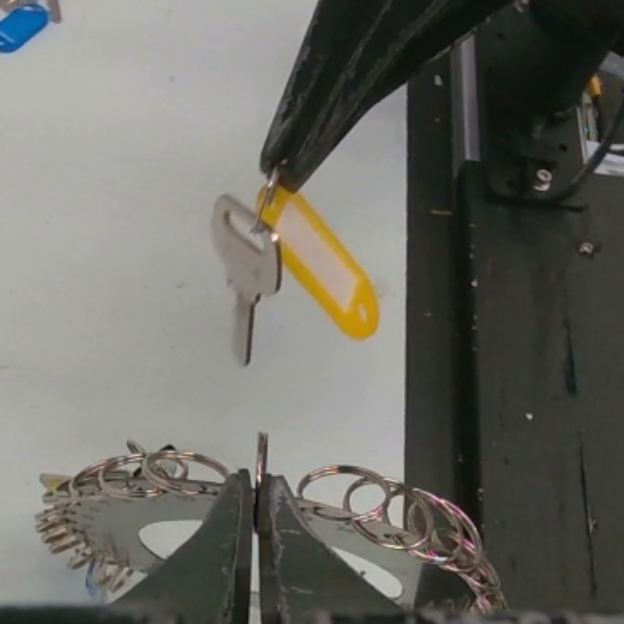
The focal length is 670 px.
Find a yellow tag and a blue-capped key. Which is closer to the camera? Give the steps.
Yellow tag: pixel (316, 258), depth ≈ 16.8 cm
Blue-capped key: pixel (7, 36), depth ≈ 44.4 cm
Depths: 16.8 < 44.4
Closer to the camera: yellow tag
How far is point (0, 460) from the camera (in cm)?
33.8
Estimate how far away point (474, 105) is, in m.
0.470
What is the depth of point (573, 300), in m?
0.415
